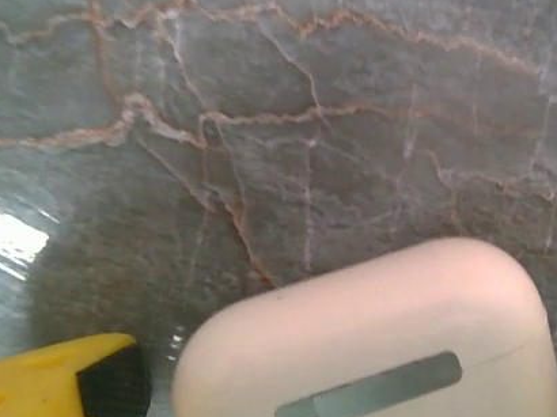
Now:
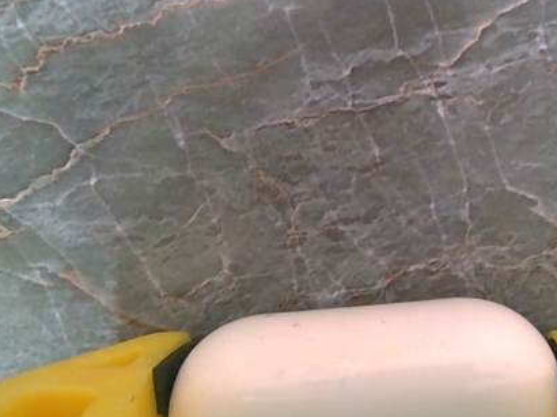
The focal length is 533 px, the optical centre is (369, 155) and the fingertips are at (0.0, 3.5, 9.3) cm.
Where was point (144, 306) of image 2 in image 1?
[283, 272]
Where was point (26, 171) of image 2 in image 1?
[258, 103]
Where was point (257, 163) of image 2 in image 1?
[456, 203]
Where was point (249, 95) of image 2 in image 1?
[483, 147]
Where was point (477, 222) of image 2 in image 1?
out of view
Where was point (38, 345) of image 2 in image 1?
[162, 258]
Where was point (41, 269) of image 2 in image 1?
[212, 193]
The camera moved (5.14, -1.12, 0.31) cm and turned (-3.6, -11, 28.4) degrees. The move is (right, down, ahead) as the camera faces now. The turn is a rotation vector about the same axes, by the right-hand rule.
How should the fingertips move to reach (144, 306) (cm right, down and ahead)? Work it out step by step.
Match in image 1: (283, 272)
Lens distortion: small
With the camera's turn undone = (283, 272) rotated by (3.6, 11, -28.4) degrees = (439, 240)
Shift in x = 439 − 144 = 295 px
Pixels from centre = 439 − 369 = 70 px
Depth = (focal length × move right − pixels from centre × move ahead) ÷ shift = (533 × 5.14 − 70 × 0.31) ÷ 295 = (2739.62 − 21.7) ÷ 295 = 2717.92 ÷ 295 = 9.2 cm
Right of the camera = (x − centre x) × depth ÷ focal length = (144 − 369) × 9.2 ÷ 533 = -3.9 cm
Down from the camera = (y − centre y) × depth ÷ focal length = (306 − 155) × 9.2 ÷ 533 = 2.6 cm
From the fingertips = (right, down, depth) − fingertips = (-3.9, 2.6, 9.2) − (0.0, 3.5, 9.3) = (-3.9, -0.9, -0.1) cm
Between the fingers? maybe
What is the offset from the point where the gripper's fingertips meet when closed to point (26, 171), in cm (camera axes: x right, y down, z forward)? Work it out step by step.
Match in image 1: (258, 103)
Lens distortion: small
With the camera's turn undone = (258, 103) rotated by (3.6, 11, -28.4) degrees = (338, 105)
Shift in x = 338 − 26 = 312 px
Pixels from centre = 338 − 369 = -31 px
Depth = (focal length × move right − pixels from centre × move ahead) ÷ shift = (533 × 5.14 − (-31) × 0.31) ÷ 312 = (2739.62 − (-9.61)) ÷ 312 = 2749.23 ÷ 312 = 8.8 cm
Right of the camera = (x − centre x) × depth ÷ focal length = (26 − 369) × 8.8 ÷ 533 = -5.7 cm
Down from the camera = (y − centre y) × depth ÷ focal length = (171 − 155) × 8.8 ÷ 533 = 0.3 cm
From the fingertips = (right, down, depth) − fingertips = (-5.7, 0.3, 8.8) − (0.0, 3.5, 9.3) = (-5.7, -3.2, -0.5) cm
Between the fingers? no
